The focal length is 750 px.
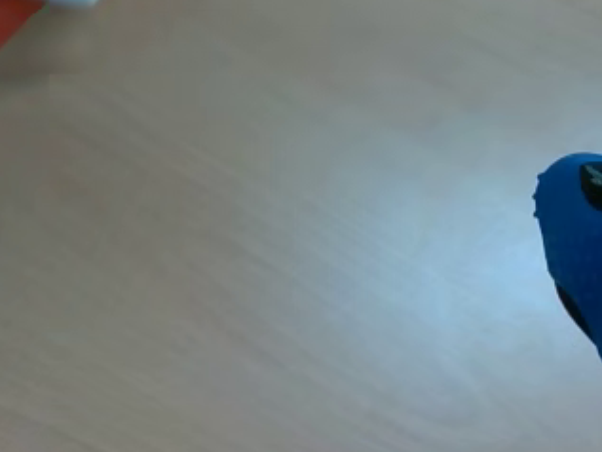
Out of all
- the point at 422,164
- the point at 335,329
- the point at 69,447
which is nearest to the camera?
the point at 69,447

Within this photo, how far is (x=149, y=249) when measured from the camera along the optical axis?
0.961 ft

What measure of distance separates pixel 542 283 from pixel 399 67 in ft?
0.37

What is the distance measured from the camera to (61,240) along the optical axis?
0.29m

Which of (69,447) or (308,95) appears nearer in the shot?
(69,447)

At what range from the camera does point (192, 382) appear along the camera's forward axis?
0.28m

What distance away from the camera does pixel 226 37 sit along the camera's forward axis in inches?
12.84

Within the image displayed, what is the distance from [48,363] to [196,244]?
0.229ft

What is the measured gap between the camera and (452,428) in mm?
282

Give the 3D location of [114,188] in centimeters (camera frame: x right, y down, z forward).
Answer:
(-7.5, -1.5, 29.9)

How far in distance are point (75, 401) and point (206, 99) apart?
0.13 metres

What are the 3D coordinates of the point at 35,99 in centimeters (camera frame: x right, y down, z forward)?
(-11.2, -5.3, 30.8)

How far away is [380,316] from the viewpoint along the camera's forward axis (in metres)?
0.29

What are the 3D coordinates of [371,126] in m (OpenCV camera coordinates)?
(0.030, -0.043, 0.319)

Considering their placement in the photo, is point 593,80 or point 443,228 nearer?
point 443,228

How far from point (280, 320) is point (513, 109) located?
141mm

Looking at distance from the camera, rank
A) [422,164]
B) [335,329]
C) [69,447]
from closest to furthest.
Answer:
[69,447] < [335,329] < [422,164]

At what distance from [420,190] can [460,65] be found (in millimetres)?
66

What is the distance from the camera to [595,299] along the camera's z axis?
0.10 metres

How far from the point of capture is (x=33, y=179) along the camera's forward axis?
297 millimetres

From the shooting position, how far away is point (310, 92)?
321 mm

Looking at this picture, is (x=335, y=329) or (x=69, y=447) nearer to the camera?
(x=69, y=447)

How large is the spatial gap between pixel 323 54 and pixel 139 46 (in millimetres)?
81
